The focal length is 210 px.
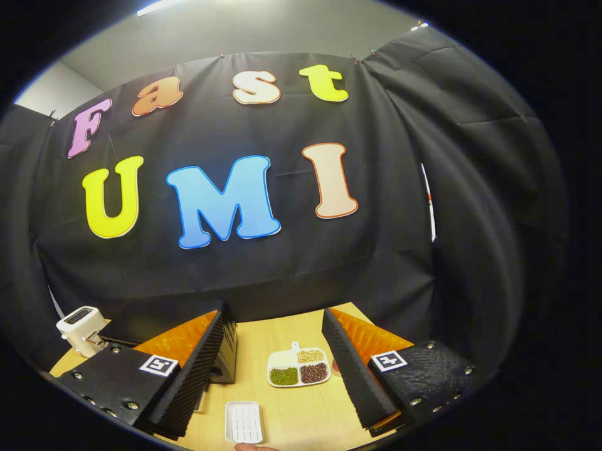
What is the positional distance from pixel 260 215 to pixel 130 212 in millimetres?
441

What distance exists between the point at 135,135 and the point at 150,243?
451 millimetres

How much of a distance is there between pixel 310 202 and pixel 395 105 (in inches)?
24.35

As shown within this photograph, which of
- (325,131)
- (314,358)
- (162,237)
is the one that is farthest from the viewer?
(325,131)

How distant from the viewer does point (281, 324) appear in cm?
59.9

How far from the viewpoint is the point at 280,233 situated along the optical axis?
0.612m

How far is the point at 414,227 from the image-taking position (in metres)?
0.650

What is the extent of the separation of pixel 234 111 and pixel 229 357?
83.6 centimetres

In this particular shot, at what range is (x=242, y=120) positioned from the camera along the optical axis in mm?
562

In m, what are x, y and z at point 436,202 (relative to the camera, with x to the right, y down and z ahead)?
(0.486, -0.092, 0.587)

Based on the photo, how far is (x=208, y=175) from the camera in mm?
546

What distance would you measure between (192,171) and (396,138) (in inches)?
29.11

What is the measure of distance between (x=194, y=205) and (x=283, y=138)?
1.221ft

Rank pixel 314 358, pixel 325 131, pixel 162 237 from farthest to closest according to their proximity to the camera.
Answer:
pixel 325 131, pixel 162 237, pixel 314 358

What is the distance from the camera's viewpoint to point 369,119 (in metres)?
0.662

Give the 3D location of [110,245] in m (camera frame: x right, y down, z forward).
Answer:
(-0.654, 0.076, 0.456)

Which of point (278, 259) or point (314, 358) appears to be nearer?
point (314, 358)

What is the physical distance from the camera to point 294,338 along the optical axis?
1.697 ft

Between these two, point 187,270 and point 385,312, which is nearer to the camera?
point 187,270

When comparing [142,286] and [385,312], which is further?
[385,312]

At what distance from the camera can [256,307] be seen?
61.2cm

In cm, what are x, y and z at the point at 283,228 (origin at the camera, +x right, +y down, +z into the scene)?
(-5.2, 1.0, 61.3)

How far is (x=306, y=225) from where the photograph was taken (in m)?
0.631
